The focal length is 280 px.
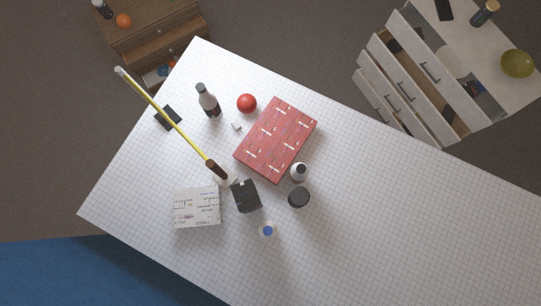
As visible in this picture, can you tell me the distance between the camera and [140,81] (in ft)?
6.98

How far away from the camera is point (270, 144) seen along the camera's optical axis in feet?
3.27

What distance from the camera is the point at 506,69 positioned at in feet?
4.43

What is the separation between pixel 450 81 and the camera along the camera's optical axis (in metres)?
1.38

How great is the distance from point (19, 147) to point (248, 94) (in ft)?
6.54

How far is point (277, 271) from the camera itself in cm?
94.9

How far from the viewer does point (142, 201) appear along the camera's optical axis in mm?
1009

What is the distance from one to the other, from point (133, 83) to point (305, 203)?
2.022ft

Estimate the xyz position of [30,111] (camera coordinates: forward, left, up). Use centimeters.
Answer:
(207.7, 177.9, 30.6)

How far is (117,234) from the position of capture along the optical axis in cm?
98.3

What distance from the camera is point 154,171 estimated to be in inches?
40.75

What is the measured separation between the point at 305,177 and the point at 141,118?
2.204ft

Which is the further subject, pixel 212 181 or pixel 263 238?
pixel 212 181

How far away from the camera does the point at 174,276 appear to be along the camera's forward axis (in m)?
1.21

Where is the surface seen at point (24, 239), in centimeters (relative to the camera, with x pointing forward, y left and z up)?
(186.3, 163.8, -57.6)

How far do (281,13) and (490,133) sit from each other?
180.0 cm

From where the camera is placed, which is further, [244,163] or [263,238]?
[244,163]

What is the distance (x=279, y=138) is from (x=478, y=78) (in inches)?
42.19

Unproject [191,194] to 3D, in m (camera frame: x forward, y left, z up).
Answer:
(0.959, 0.272, -0.143)

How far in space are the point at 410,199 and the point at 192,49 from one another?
102.6cm

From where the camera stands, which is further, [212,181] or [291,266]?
[212,181]
